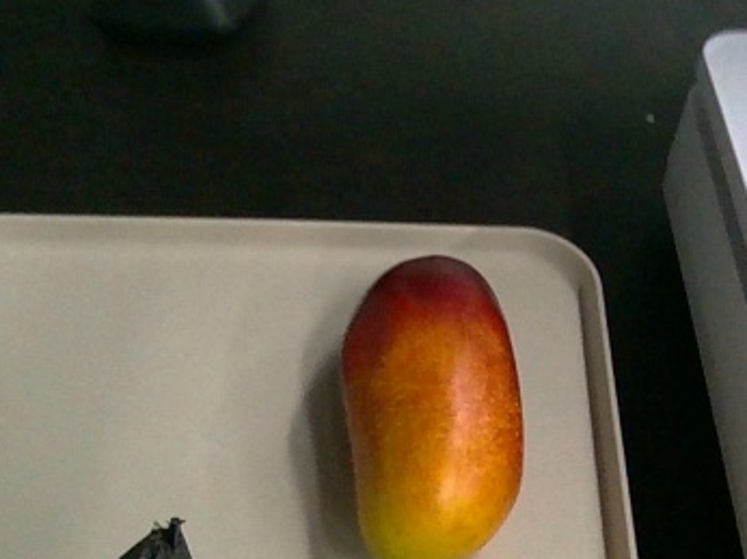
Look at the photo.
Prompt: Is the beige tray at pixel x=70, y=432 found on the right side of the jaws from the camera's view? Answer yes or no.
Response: No.

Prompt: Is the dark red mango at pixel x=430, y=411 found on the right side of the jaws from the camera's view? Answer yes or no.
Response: No.

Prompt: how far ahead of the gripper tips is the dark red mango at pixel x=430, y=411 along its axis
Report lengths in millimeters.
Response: 144

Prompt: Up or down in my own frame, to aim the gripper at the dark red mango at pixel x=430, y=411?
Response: down

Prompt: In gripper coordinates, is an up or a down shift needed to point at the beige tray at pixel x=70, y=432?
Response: down

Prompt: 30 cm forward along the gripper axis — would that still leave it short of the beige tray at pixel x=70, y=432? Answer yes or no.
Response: No.

